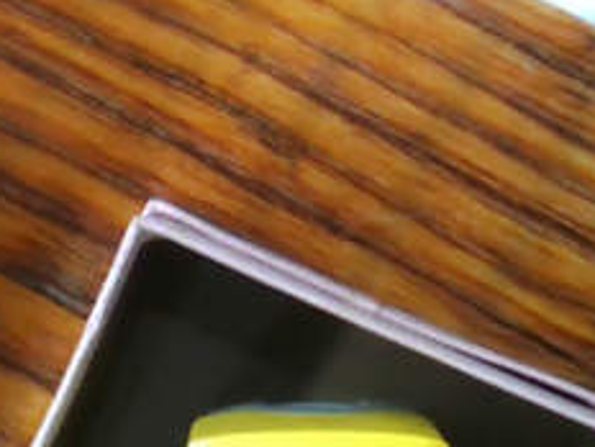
The spot at 316,348 is at a depth of 362 mm.
The spot at 557,73 sits 369 mm from the camera.
Relative to the camera, the spot at 234,199 sits at a depth of 371 mm.
